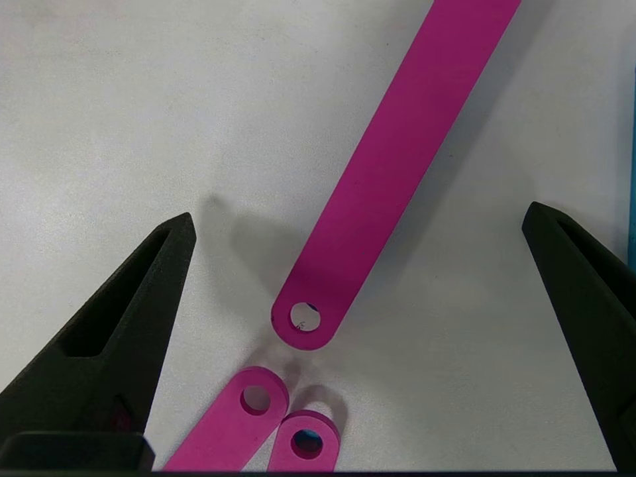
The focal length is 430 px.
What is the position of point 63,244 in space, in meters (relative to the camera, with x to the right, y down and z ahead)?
(-0.087, 0.002, 0.147)

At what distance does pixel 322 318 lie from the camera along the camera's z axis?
0.406ft

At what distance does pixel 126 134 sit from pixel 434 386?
127 mm

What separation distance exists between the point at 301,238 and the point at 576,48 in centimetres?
9.7

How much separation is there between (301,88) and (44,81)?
8.6 centimetres

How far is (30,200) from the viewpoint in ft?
0.48

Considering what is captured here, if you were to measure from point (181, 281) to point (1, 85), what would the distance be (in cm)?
9.7

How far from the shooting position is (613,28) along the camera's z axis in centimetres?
12.0

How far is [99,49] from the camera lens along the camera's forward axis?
0.14 metres

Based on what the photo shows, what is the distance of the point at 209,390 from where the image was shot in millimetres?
144

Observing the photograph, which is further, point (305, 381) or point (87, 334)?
point (305, 381)

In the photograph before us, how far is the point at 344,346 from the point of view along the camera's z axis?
0.14 m

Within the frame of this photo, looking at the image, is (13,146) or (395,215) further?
(13,146)

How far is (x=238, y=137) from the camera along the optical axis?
0.14 meters

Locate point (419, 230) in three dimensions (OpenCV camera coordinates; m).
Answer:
(0.031, -0.002, 0.131)

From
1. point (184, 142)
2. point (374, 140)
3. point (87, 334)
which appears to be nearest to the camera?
point (87, 334)

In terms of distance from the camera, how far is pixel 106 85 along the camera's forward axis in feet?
0.46

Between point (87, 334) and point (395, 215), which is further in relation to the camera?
point (395, 215)

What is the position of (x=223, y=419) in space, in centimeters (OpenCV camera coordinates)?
(-2.9, 5.6, 13.3)

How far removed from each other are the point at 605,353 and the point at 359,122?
3.42 inches

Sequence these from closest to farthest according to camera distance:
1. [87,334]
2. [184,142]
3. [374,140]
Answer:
[87,334], [374,140], [184,142]

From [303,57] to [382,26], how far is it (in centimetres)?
2.5

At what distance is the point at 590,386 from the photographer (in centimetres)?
9.3
